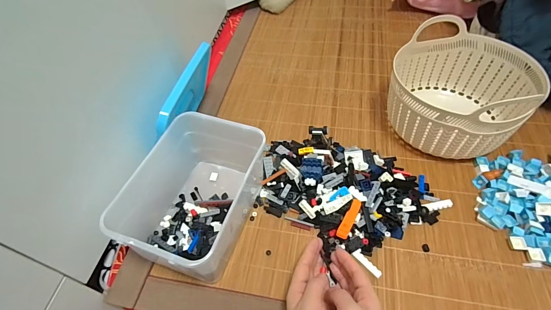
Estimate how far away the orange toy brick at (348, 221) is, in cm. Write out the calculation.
Edge pixels: (359, 200), (339, 238)
Real size ≈ 6.4 cm
Size in the image = √((359 − 339)² + (238 − 200)²) = 43 px
Focal length ≈ 300 px
Distance from the camera = focal length × real size / size in the image = 300 × 6.4 / 43 = 44.7 cm
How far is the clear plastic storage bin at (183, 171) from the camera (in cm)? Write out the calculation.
Edge pixels: (218, 117), (154, 262)
Real size ≈ 23.5 cm
Size in the image = √((218 − 154)² + (262 − 117)²) = 158 px
Distance from the camera = focal length × real size / size in the image = 300 × 23.5 / 158 = 44.6 cm
